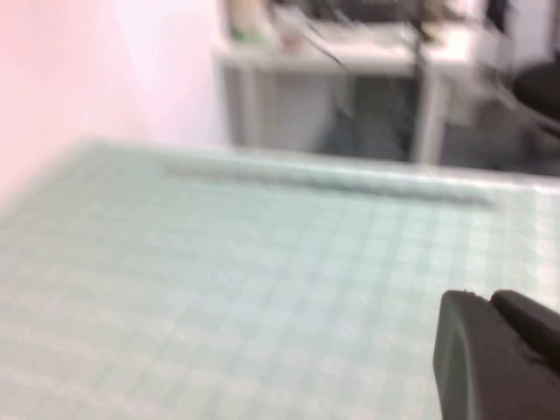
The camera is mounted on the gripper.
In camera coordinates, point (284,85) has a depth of 66.0 inches.
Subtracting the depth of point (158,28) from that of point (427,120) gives 15.6 inches.
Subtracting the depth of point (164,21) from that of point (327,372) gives -22.2 inches.
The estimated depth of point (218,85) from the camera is 52.8 inches.
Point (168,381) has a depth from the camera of 19.4 inches.
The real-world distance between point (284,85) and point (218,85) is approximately 15.3 inches.
